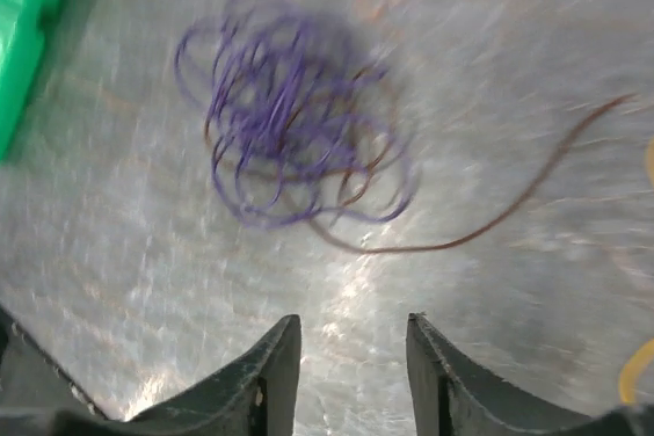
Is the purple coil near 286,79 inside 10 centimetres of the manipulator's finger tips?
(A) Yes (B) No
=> B
